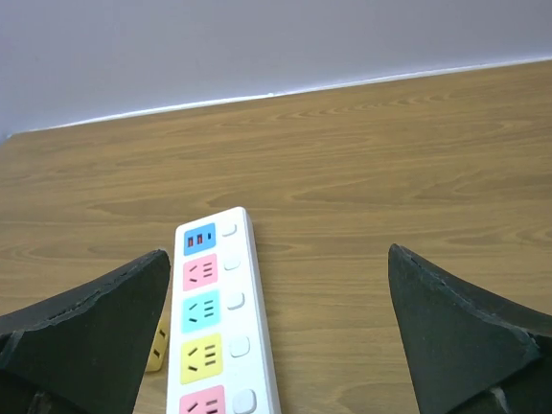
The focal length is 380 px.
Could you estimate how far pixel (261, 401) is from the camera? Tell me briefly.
252 mm.

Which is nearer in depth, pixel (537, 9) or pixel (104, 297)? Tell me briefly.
It looks like pixel (104, 297) is nearer.

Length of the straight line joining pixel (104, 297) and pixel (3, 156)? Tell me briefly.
Around 804 mm.

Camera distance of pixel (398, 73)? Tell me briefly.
About 557 mm from the camera.

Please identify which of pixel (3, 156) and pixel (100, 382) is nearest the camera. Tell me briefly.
Pixel (100, 382) sits closer.

